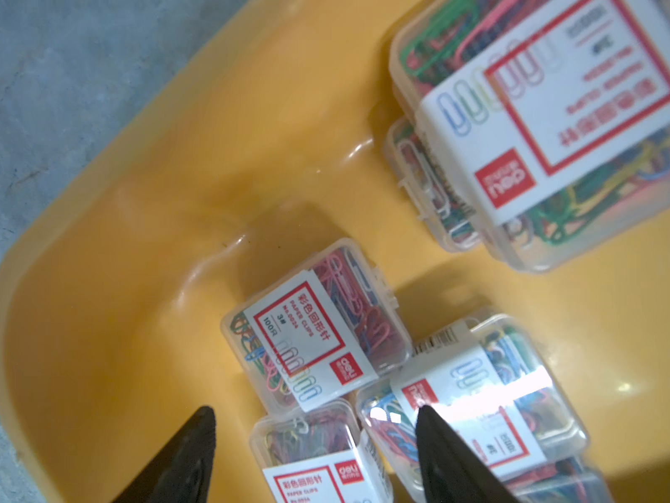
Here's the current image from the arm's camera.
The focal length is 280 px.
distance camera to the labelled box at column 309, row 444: 124 millimeters.
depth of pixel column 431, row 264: 128 millimeters.
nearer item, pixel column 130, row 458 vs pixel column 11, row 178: Pixel column 130, row 458.
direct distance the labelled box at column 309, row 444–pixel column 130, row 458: 74 millimeters.
